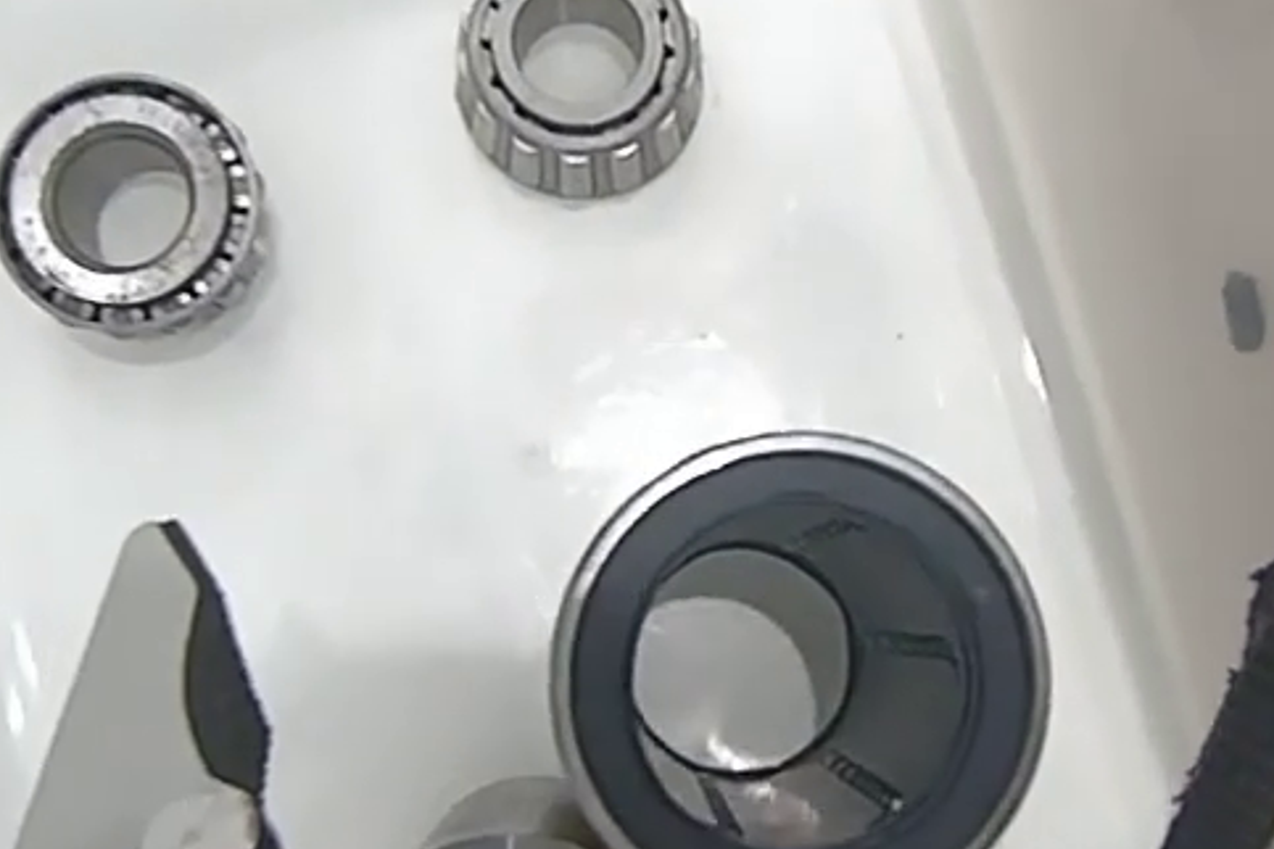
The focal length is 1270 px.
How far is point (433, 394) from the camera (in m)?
0.20
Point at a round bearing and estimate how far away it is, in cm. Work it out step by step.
Pixel: (130, 204)
Endpoints: (127, 77), (127, 338)
Apparent span = 338 - 77 = 261 px
Real span ≈ 3.8 cm
Distance = focal length · real span / apparent span = 1270 · 3.8 / 261 = 18.5 cm
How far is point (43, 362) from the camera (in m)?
0.19
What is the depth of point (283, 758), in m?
0.19
